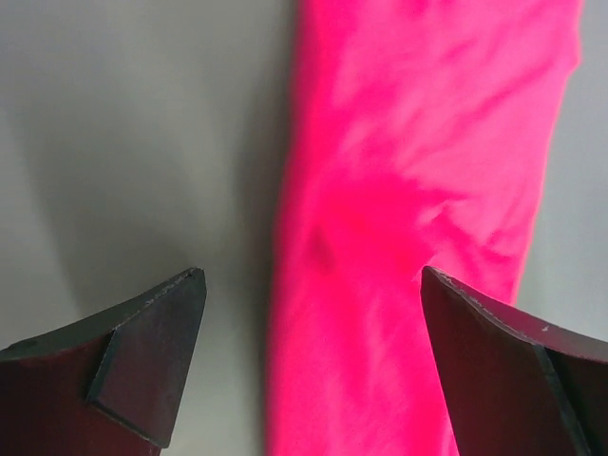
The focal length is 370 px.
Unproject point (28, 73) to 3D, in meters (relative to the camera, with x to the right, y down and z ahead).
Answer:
(-0.089, -0.049, 0.116)

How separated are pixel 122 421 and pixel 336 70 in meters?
0.154

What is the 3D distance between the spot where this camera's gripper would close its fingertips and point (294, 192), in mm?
39

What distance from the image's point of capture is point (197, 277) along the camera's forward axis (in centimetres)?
14.1

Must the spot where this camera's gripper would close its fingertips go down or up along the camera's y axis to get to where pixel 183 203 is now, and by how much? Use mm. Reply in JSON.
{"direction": "up", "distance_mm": 29}

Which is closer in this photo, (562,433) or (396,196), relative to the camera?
(562,433)

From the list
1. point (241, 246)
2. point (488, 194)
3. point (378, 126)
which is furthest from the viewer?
point (488, 194)

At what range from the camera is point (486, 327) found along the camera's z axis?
0.092 meters

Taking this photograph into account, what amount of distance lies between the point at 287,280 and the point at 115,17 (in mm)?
118

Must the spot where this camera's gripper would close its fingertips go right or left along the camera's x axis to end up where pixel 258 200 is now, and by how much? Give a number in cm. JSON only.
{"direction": "left", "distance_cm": 2.3}

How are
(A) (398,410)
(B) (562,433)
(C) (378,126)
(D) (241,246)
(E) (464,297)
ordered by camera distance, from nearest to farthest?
(B) (562,433)
(E) (464,297)
(D) (241,246)
(C) (378,126)
(A) (398,410)

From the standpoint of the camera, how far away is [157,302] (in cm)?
10.6

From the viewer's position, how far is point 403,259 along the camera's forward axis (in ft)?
0.643

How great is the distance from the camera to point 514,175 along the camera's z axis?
0.826ft

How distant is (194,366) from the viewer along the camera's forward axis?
15.4 cm

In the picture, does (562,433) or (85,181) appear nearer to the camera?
(562,433)

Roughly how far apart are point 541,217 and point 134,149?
0.293 metres

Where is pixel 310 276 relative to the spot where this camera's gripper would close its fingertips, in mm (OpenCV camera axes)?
(0, 3, 21)

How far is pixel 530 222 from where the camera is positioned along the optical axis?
26.7cm

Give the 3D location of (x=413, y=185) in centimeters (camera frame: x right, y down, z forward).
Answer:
(5.6, -2.3, 19.8)

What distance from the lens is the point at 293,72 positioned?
164 millimetres

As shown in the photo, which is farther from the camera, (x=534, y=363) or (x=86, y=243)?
(x=86, y=243)

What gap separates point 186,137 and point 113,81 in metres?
0.030

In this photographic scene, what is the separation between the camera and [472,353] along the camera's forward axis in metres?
0.101

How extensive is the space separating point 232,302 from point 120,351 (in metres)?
0.076

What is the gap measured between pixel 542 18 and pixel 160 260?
0.287 meters

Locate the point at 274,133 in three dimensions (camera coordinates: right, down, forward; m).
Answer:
(-0.015, -0.042, 0.162)
